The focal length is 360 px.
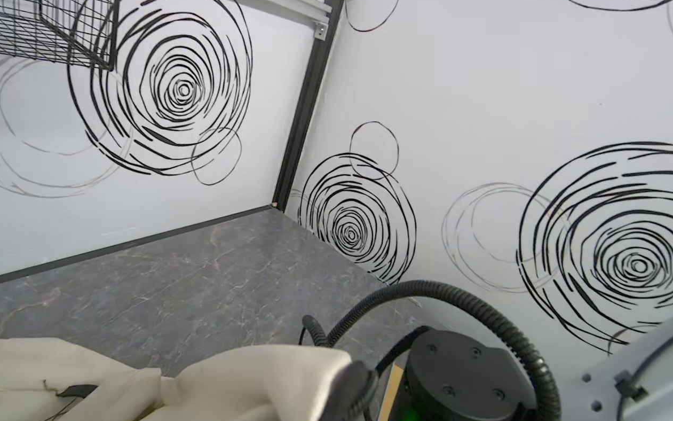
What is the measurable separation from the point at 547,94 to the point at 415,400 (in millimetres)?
590

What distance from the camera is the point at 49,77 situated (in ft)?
1.427

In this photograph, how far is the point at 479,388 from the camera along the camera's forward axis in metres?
0.179

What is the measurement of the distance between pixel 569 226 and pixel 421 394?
56.7cm

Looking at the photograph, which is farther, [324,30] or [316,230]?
[316,230]

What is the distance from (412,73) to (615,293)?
0.493 m

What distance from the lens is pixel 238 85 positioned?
68.4cm

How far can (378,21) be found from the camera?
74.5 cm

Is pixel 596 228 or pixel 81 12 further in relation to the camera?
pixel 596 228

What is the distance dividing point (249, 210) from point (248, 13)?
0.400 metres

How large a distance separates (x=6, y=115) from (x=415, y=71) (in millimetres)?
651

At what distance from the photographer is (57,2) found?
410 millimetres

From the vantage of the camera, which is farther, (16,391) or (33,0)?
(33,0)

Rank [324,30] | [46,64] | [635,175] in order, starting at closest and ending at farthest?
[46,64], [635,175], [324,30]

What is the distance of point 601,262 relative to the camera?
0.609 metres

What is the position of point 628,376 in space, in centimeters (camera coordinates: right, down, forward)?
(16.6, 9.0, 21.4)

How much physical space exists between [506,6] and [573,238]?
37.7 cm

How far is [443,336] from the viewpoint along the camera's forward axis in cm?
20.5

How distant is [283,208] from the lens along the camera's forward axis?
93.0cm

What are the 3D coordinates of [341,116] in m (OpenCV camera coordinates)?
(0.008, -0.198, 0.821)

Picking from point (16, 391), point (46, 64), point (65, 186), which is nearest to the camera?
point (16, 391)

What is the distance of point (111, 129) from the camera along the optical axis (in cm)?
52.3

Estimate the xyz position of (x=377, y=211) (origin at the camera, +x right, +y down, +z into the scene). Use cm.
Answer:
(8.8, 0.5, 80.7)
